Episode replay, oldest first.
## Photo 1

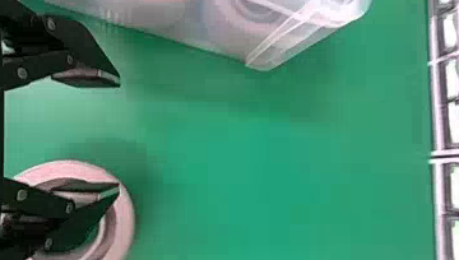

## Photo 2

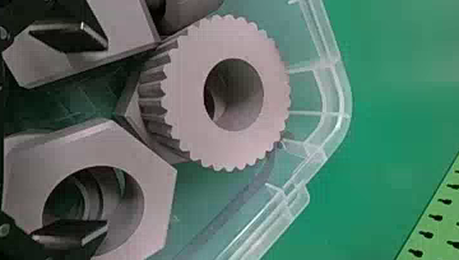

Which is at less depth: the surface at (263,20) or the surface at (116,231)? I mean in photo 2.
the surface at (116,231)
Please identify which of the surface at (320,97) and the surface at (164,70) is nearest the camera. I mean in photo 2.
the surface at (164,70)
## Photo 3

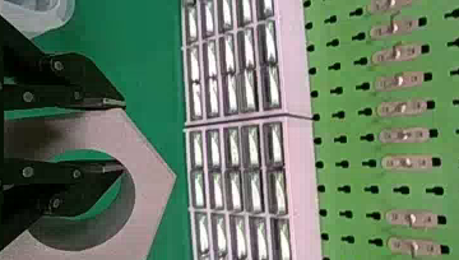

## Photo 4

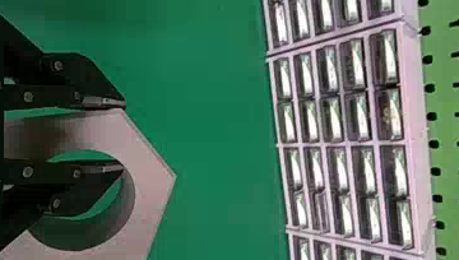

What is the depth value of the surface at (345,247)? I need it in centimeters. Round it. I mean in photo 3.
approximately 54 centimeters
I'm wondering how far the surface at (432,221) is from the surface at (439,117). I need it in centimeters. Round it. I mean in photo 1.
approximately 17 centimeters
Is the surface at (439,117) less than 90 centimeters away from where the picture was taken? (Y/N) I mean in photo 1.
Y
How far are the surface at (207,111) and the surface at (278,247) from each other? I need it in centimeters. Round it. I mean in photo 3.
approximately 28 centimeters
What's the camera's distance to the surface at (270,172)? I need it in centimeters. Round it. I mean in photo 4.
approximately 51 centimeters
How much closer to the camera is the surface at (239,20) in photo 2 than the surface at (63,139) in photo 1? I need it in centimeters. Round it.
7 centimeters
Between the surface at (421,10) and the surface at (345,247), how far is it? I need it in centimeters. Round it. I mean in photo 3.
approximately 47 centimeters
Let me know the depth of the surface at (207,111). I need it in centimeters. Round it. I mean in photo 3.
approximately 54 centimeters
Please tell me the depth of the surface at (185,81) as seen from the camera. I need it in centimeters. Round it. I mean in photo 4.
approximately 38 centimeters
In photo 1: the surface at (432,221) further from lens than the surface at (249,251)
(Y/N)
Y
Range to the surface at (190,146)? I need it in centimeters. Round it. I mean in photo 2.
approximately 17 centimeters
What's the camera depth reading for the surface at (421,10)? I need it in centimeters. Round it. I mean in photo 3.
approximately 48 centimeters
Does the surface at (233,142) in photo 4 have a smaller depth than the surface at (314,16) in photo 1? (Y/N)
N
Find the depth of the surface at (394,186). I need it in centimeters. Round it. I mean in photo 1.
approximately 40 centimeters
